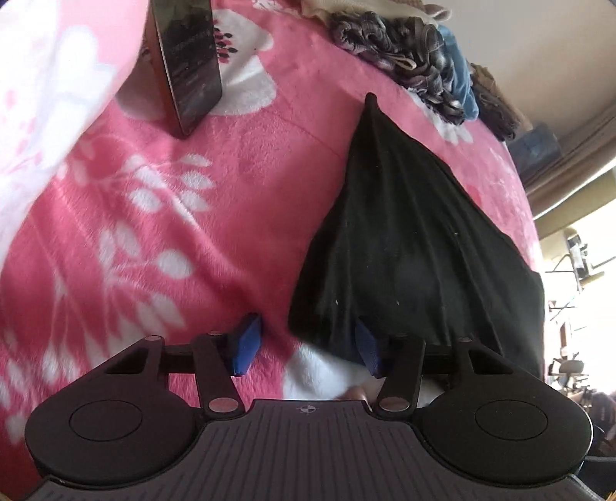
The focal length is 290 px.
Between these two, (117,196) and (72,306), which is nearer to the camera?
(72,306)

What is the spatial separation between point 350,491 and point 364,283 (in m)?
0.155

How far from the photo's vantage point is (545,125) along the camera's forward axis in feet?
4.030

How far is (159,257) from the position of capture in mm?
125

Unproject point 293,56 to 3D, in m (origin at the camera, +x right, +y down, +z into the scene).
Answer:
(-0.022, -0.214, 0.262)

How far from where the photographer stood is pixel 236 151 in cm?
17.9

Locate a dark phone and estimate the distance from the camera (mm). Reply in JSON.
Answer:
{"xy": [188, 62], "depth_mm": 140}

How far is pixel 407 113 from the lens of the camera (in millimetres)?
367

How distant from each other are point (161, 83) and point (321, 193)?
0.132m

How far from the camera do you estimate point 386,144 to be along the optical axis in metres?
0.260

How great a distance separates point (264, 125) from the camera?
0.202 meters

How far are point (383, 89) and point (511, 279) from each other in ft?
1.068

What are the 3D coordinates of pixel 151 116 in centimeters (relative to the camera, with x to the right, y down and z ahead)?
(-10.4, -8.8, 15.0)

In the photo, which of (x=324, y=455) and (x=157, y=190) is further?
(x=157, y=190)

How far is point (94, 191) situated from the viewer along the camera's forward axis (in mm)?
113

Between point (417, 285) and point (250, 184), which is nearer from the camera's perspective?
point (250, 184)

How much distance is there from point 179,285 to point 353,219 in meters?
0.122

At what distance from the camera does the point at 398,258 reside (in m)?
0.216
